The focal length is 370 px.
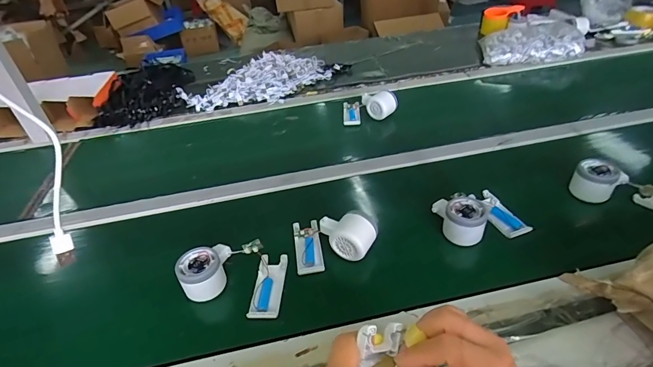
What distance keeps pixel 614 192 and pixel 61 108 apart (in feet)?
4.02

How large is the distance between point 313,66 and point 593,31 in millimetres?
874

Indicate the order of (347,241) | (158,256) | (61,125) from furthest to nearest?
1. (61,125)
2. (158,256)
3. (347,241)

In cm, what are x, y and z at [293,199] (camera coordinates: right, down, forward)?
(-7.7, 3.7, 85.5)

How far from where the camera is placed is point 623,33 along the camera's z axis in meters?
1.10

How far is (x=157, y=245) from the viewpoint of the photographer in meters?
0.82

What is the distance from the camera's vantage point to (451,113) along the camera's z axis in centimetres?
89.1

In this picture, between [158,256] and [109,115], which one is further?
[109,115]

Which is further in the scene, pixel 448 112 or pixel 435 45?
pixel 435 45

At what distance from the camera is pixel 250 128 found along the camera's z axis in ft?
2.85

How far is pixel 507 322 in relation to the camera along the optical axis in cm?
44.8

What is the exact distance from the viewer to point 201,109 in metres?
0.98

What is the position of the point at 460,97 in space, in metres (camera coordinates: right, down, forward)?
(0.328, -0.211, 0.903)

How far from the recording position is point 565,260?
24.43 inches

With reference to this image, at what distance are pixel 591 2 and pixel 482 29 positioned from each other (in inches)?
13.61

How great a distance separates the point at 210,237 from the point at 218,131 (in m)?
0.25

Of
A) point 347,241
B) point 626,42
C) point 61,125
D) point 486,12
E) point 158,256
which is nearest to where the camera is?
point 347,241

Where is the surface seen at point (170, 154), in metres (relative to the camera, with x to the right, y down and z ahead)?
(-0.359, -0.067, 0.850)

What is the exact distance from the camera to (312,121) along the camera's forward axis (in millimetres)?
883

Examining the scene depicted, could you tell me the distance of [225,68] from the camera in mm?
1189

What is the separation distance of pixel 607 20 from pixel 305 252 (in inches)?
51.18

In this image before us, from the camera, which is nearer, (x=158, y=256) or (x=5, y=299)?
(x=5, y=299)

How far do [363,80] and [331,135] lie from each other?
26.7 cm
